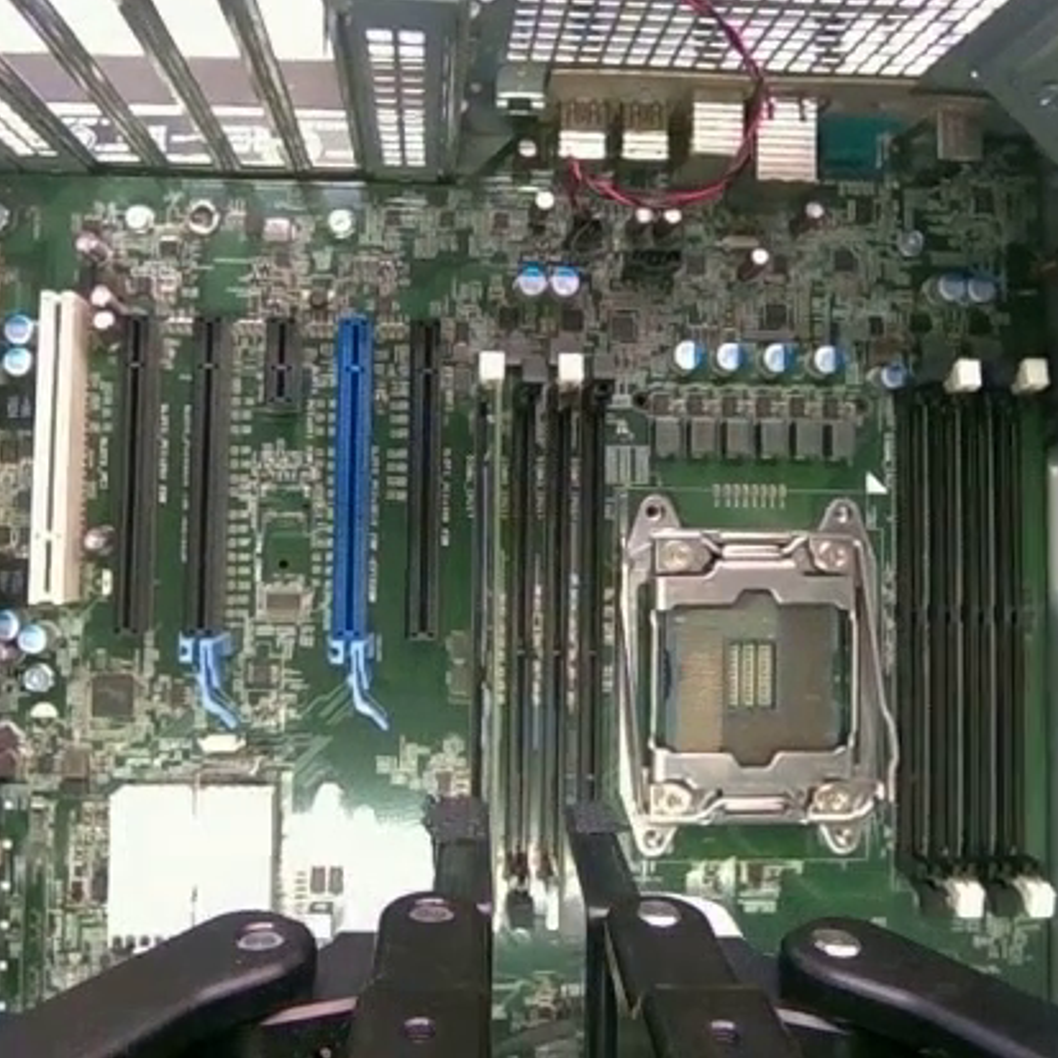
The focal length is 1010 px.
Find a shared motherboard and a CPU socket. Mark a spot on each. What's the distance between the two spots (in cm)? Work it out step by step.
Shared motherboard: at (377, 498), depth ≈ 29.4 cm
CPU socket: at (751, 682), depth ≈ 29.4 cm
Gap across the image ≈ 12.1 cm
Depth gap = 29.4 - 29.4 = 0.0 cm
Straight-line distance = √(gap across the image² + depth gap²) = √(12.1² + 0.0²) = 12.1 cm
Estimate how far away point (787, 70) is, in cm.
26.7
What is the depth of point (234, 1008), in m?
0.091
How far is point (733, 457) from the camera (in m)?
0.297
